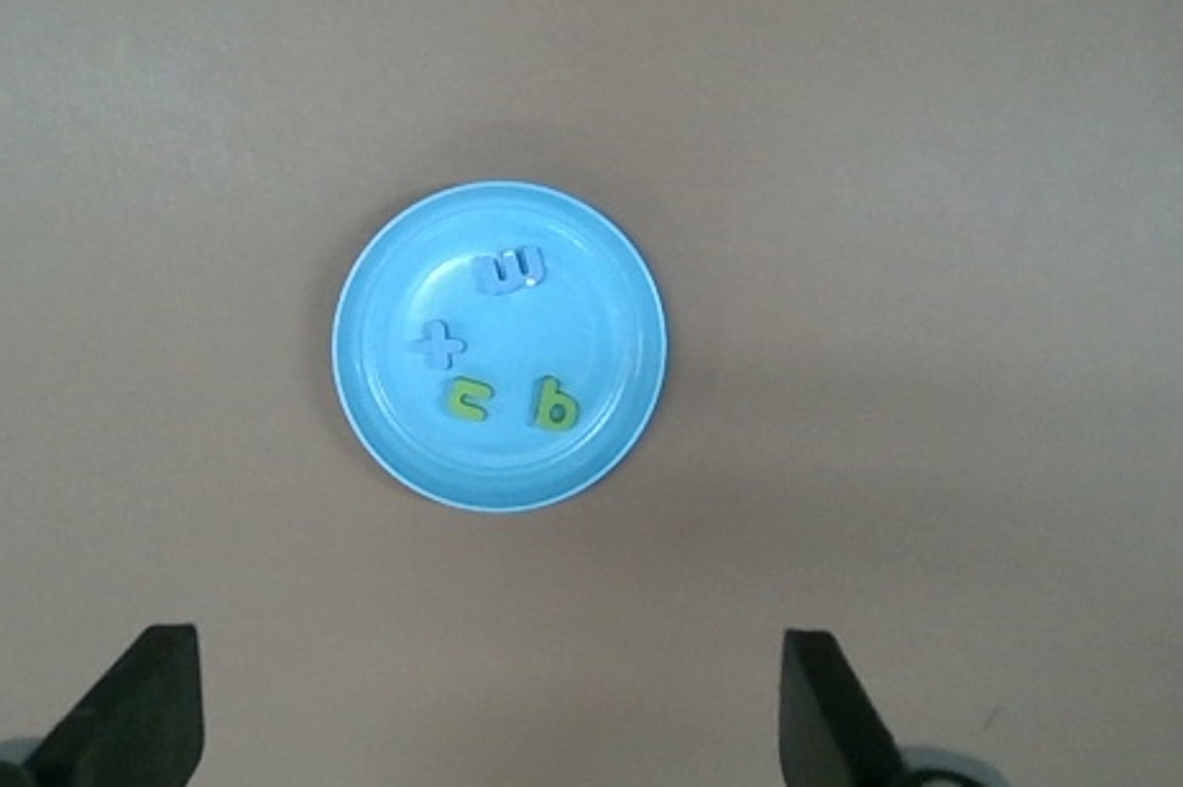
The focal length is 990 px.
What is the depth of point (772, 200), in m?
0.63
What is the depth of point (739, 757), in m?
0.66
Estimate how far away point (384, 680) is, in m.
0.63
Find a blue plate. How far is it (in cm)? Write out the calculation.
Pixel: (502, 341)
Opposite edges: (333, 346), (665, 346)
Span in the image = 665 - 333 = 332 px
Physical span: about 19.9 cm
Depth = focal length * physical span / span in the image = 990 * 19.9 / 332 = 59.3 cm
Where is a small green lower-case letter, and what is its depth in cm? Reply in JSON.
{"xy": [558, 410], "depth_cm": 61.6}
